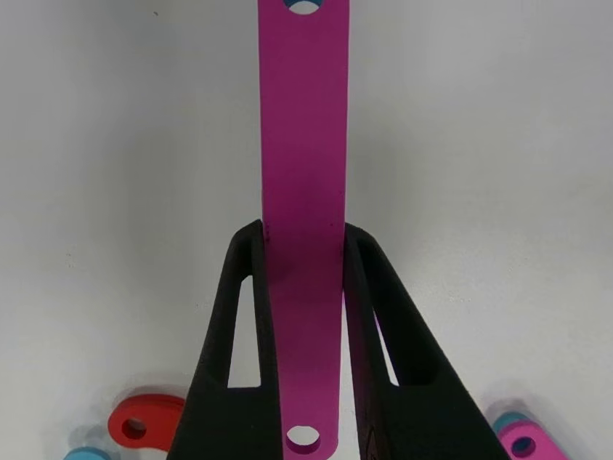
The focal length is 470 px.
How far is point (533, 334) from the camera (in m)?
0.180
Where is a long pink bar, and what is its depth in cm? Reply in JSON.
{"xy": [301, 38], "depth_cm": 10.5}
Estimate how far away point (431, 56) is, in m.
0.159
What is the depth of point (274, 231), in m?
0.119
